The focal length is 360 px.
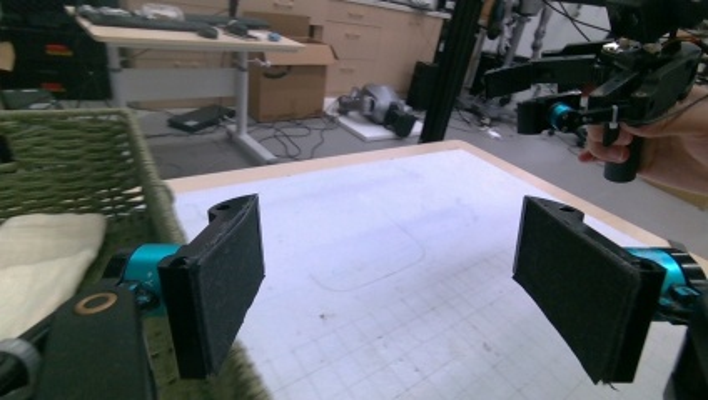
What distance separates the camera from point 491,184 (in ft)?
2.042

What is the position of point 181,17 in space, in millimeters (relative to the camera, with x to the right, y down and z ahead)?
(-742, -784, 1541)

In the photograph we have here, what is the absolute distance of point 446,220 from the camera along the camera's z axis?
49.2cm

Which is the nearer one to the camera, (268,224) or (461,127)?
(268,224)

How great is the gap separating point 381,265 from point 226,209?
0.313 m

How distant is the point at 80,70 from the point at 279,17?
1.317 metres

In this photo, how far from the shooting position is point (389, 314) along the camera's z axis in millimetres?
334

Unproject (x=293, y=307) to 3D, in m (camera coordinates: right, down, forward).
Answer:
(-0.055, 0.096, 0.323)

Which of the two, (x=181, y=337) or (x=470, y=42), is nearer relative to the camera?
(x=181, y=337)

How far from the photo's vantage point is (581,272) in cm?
7.7

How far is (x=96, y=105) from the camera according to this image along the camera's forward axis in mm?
2400

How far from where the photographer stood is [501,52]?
370.8 cm

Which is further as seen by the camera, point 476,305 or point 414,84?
point 414,84

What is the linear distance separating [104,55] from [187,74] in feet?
3.156

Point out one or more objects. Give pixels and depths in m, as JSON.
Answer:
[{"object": "basket", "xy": [75, 142], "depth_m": 0.322}]

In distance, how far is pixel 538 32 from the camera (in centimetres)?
346.3

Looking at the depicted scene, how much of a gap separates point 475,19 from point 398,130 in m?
1.192

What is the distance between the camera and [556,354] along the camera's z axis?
1.059ft
